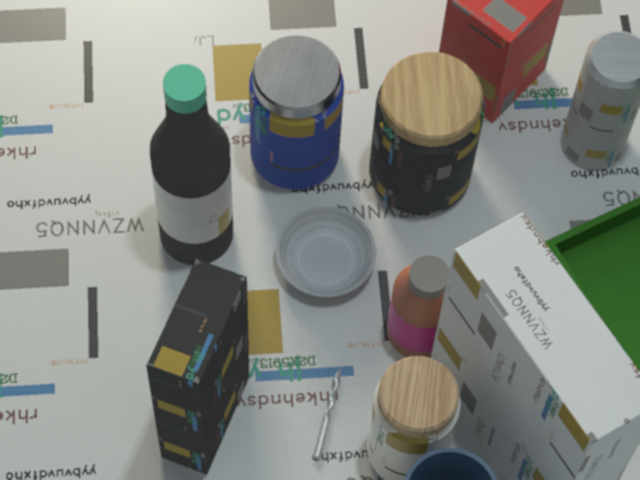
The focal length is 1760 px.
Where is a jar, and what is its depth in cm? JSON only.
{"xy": [295, 112], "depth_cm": 133.0}
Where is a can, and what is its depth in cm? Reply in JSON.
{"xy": [604, 101], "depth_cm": 136.0}
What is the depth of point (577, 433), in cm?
114.5
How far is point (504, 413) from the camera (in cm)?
126.2
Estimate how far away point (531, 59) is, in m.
1.442
